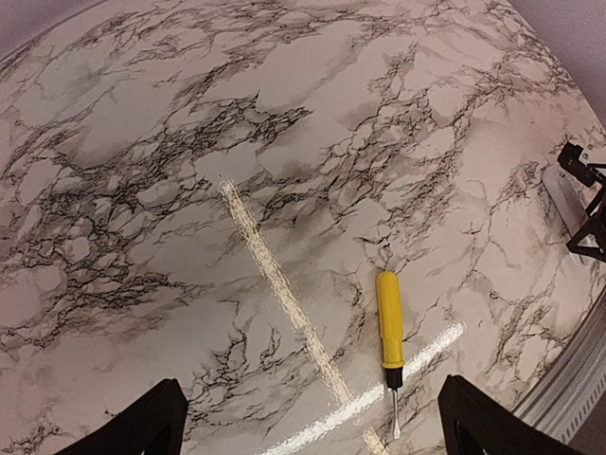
1. Which side of centre would the white strip at (451, 334) appear on in a copy of this photo wrongly mirrored left-to-right twice, right or left?
(A) left (B) right
B
2. Is the gripper's right side, from the camera's view, the side facing the yellow-handled screwdriver at (388, 289)?
(A) yes (B) no
A
